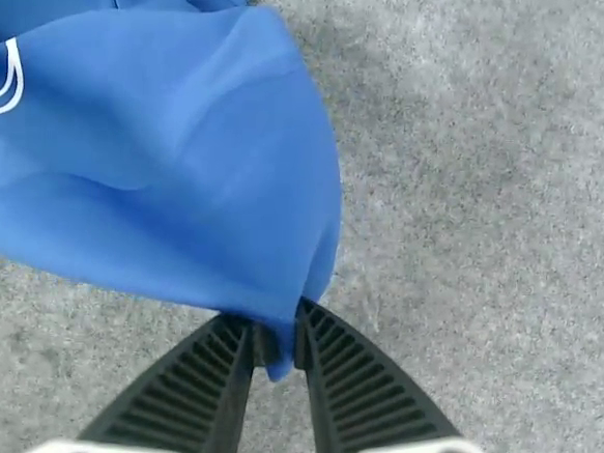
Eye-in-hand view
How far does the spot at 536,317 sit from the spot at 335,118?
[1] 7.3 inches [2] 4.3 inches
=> 1
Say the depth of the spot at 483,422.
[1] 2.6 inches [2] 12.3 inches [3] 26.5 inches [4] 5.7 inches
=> 2
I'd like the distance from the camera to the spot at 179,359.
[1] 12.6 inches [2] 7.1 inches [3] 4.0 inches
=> 3
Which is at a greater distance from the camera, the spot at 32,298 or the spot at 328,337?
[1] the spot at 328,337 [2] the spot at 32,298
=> 2
